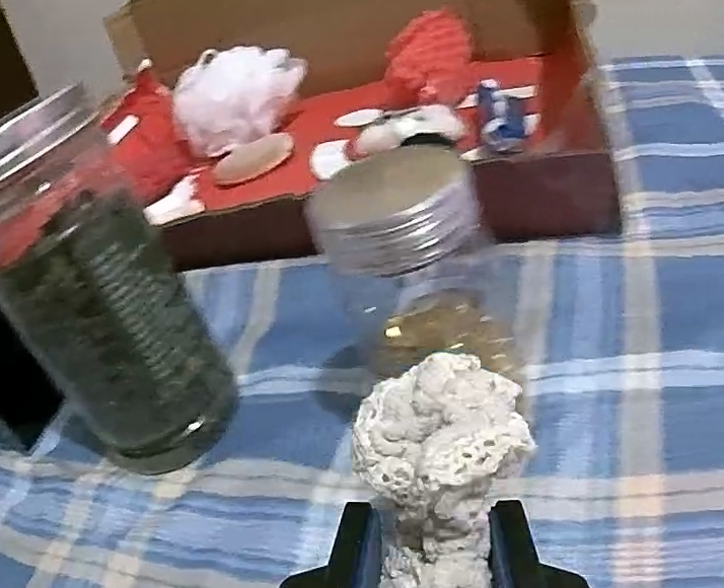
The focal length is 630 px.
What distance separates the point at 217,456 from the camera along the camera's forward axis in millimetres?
204

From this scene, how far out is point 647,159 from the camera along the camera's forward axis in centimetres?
27.6

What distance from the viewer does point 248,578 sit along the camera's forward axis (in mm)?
161

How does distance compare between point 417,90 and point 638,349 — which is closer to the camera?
point 638,349

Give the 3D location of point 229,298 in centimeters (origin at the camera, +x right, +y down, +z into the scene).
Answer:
(-5.8, 0.1, 27.2)

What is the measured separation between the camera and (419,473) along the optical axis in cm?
10.4

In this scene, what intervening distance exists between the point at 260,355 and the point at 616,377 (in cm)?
13.3

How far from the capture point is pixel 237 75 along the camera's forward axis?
0.411 meters

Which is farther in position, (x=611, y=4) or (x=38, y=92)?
(x=38, y=92)

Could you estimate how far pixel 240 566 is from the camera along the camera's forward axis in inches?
6.48

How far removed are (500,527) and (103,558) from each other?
0.144 meters

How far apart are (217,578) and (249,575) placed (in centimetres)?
1.1

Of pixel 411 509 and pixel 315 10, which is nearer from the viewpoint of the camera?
pixel 411 509

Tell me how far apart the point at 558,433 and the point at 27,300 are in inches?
6.32

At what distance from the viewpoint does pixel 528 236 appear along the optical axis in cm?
24.4

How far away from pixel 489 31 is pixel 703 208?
26.3 cm

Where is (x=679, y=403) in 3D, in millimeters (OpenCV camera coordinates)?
(91, 30, 161)

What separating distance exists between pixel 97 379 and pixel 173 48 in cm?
40.6

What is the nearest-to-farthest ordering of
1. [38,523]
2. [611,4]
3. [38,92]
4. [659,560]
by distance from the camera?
1. [659,560]
2. [38,523]
3. [611,4]
4. [38,92]

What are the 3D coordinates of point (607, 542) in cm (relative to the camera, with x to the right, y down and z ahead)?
(6.0, 6.1, 13.7)

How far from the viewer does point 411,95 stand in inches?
14.90

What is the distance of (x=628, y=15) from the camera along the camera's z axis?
110.9cm

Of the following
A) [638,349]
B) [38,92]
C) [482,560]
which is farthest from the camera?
[38,92]
